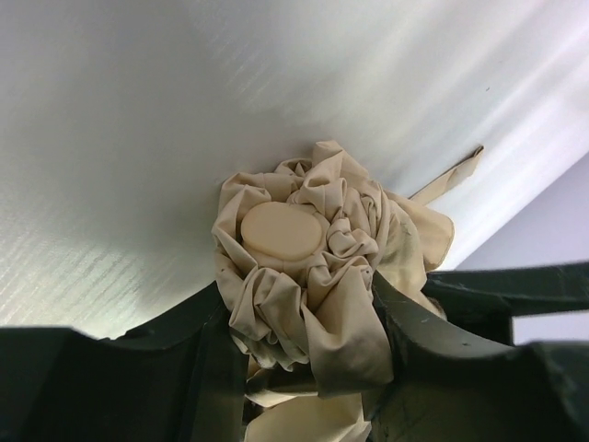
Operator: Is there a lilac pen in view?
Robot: nope
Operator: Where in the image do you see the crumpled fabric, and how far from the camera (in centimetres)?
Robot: <313, 276>, 9.5 centimeters
